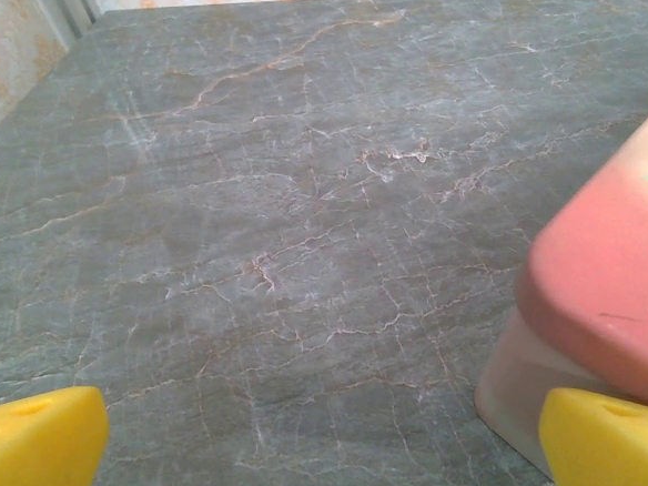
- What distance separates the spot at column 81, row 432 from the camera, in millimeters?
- roughly 84 millimeters
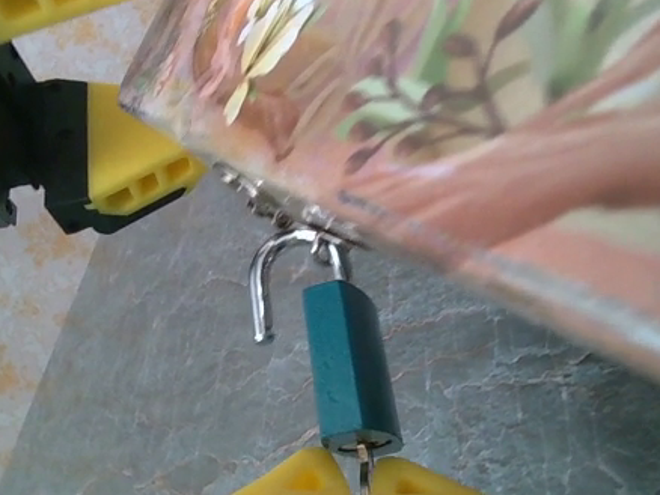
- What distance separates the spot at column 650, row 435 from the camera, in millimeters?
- roughly 107 millimeters
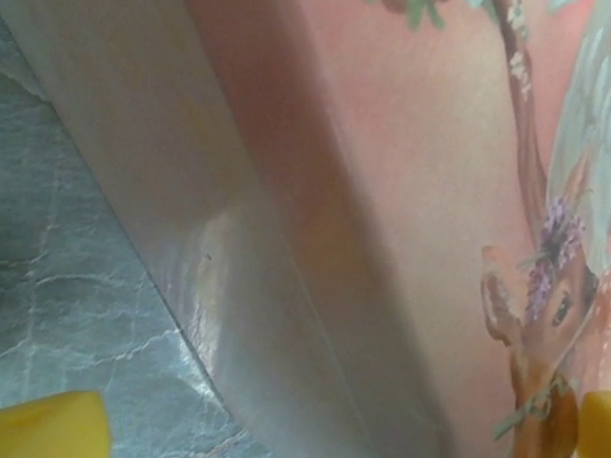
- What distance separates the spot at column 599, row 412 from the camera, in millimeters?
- roughly 84 millimeters
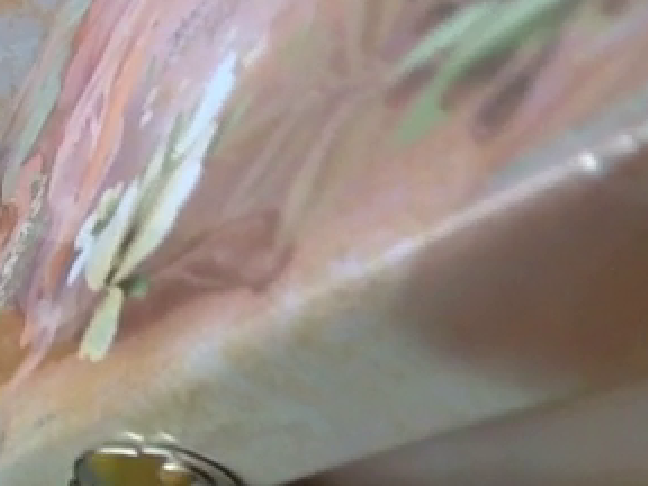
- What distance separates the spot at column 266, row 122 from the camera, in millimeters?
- roughly 70 millimeters
